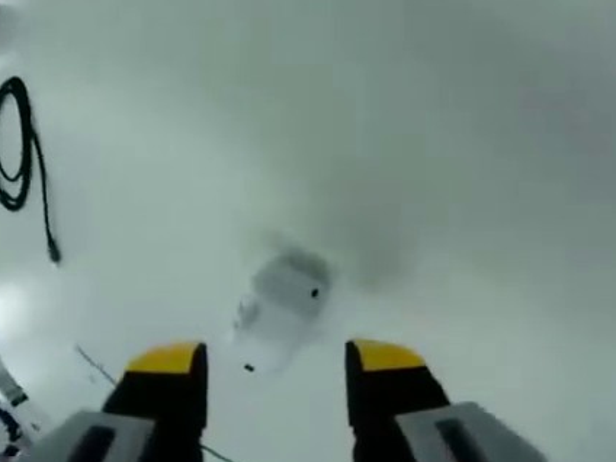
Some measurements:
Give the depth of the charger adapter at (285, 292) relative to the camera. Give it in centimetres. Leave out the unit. 13.6
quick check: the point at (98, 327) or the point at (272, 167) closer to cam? point at (272, 167)
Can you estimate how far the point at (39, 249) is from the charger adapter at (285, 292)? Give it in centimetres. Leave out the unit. 29.4
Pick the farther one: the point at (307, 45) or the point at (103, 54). point at (103, 54)
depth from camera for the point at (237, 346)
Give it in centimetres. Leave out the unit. 14.3
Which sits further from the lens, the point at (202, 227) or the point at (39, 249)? point at (39, 249)
